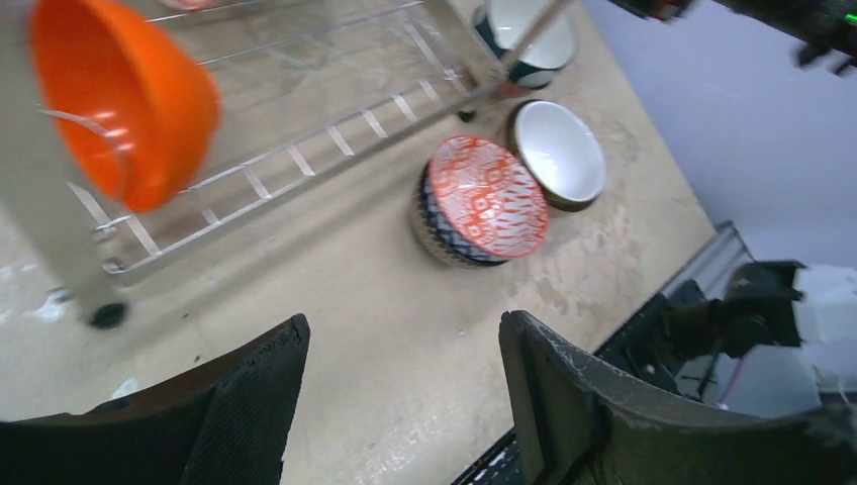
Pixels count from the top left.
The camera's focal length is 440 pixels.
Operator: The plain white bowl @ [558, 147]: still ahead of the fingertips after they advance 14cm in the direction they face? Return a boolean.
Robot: true
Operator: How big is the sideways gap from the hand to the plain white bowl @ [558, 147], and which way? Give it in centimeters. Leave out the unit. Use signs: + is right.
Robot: +14.5
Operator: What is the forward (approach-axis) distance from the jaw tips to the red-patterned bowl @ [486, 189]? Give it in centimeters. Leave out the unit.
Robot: 23.8
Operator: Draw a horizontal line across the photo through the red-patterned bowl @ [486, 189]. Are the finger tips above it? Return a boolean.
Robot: false
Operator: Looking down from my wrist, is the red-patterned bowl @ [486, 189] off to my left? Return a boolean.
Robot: false
